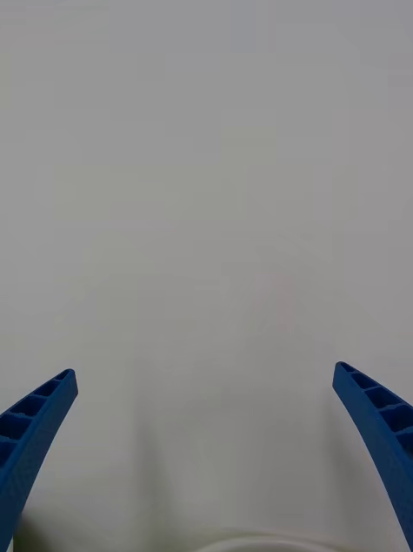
How far back from the lens is the spot at (194, 479) (m)?

0.223 m

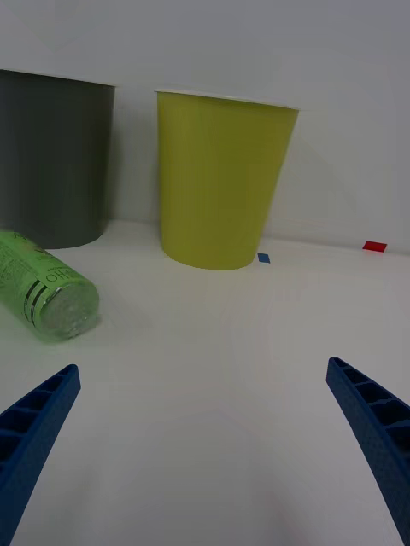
How far back from the lens is the spot at (175, 403) (m)?

0.270 m

